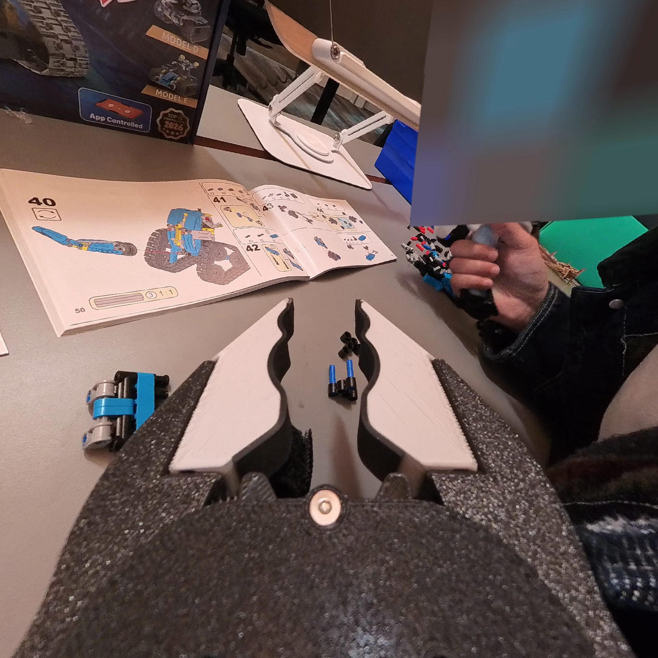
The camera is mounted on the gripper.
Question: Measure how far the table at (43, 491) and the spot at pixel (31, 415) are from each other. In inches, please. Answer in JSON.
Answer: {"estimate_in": 1.3}

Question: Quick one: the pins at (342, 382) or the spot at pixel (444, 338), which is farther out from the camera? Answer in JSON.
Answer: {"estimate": "spot at pixel (444, 338)"}

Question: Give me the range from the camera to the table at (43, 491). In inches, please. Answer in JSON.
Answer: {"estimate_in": 4.4}

